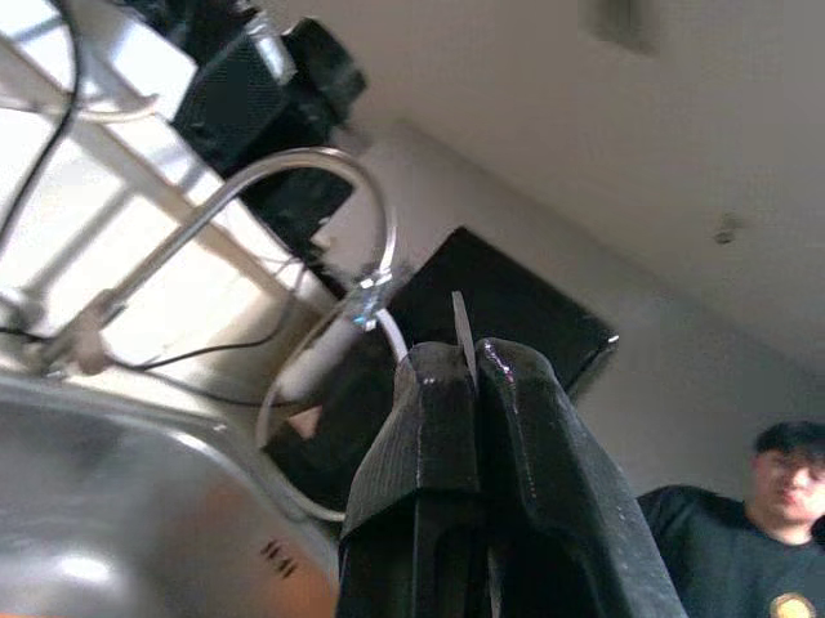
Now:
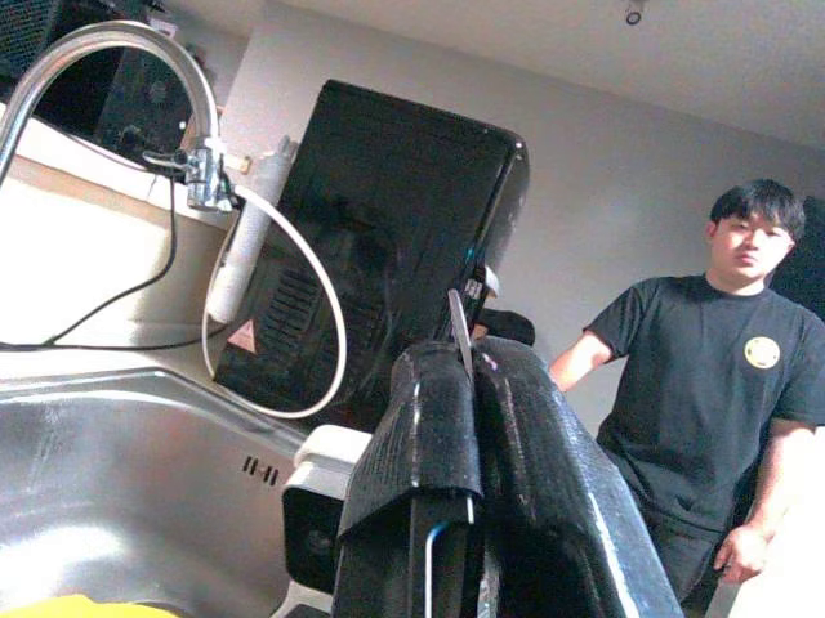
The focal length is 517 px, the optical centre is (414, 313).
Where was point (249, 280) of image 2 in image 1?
[330, 369]
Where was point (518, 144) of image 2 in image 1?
[612, 339]
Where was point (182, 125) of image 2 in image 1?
[322, 221]
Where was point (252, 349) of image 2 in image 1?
[309, 434]
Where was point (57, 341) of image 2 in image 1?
[150, 369]
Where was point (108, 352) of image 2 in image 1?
[186, 392]
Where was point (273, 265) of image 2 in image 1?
[359, 367]
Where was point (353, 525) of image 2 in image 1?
on the gripper
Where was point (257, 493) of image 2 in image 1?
[268, 581]
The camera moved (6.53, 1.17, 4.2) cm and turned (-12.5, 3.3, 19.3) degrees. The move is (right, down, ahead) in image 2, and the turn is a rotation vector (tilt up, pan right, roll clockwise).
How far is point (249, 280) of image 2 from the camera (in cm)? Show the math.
In image 1: (330, 369)
Lens distortion: small
With the camera's turn undone = (330, 369) rotated by (12.5, -3.3, -19.3) degrees = (305, 288)
Parallax in x = 305 - 249 = 56 px
Pixels from centre = 305 - 414 = -109 px
Depth = (focal length * move right - pixels from centre * move ahead) / parallax = (517 * 6.53 - (-109) * 4.2) / 56 = (3376.01 - (-457.8)) / 56 = 3833.81 / 56 = 68.5 cm
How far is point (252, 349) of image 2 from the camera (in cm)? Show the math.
In image 1: (309, 434)
Lens distortion: small
With the camera's turn undone = (309, 434) rotated by (12.5, -3.3, -19.3) degrees = (309, 354)
Parallax in x = 309 - 252 = 57 px
Pixels from centre = 309 - 414 = -105 px
Depth = (focal length * move right - pixels from centre * move ahead) / parallax = (517 * 6.53 - (-105) * 4.2) / 57 = (3376.01 - (-441)) / 57 = 3817.01 / 57 = 67.0 cm
